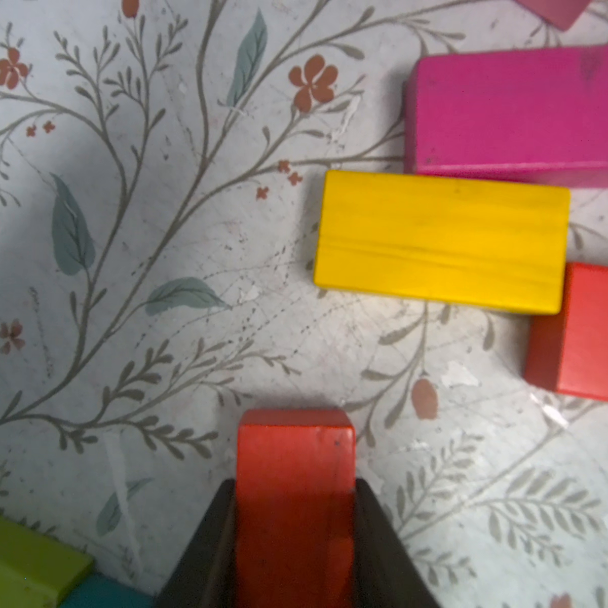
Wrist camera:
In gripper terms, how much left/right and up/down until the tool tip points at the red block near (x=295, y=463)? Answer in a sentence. The in-plane displacement between the gripper axis and the red block near (x=295, y=463) amounts to 0.1 cm right and 1.9 cm up.
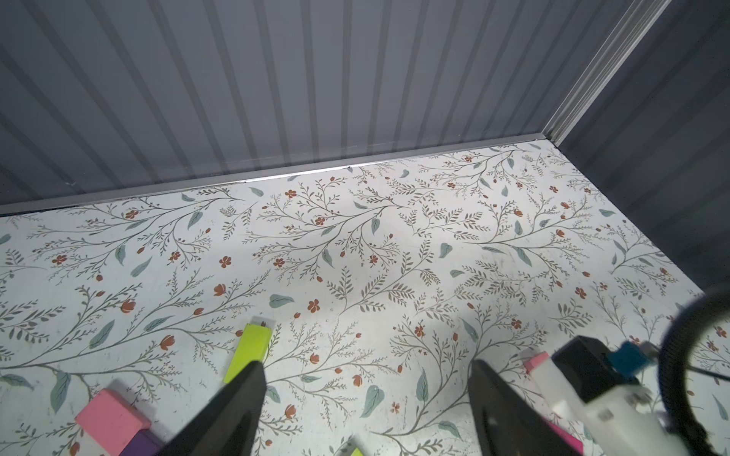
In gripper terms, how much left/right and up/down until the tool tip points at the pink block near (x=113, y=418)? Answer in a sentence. The in-plane displacement between the gripper axis and the pink block near (x=113, y=418) amounts to 24.3 cm left and 17.8 cm down.
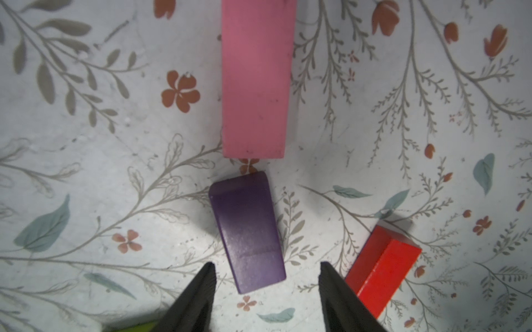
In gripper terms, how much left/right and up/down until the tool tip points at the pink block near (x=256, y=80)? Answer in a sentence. The in-plane displacement between the gripper axis and the pink block near (x=256, y=80) amounts to 0.4 cm left and 8.3 cm up.
